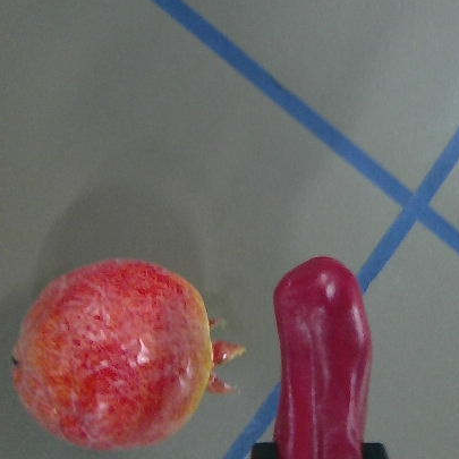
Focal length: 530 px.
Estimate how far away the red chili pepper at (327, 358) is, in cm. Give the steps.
True size ≈ 2.5 cm
Edges: (281, 358), (371, 358)
Size in pixels = 371 − 281 = 90 px
Depth = focal length × true size / size in pixels = 530 × 2.5 / 90 = 14.7 cm
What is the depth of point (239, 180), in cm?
26.3
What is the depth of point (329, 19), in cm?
27.2
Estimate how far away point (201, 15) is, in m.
0.26
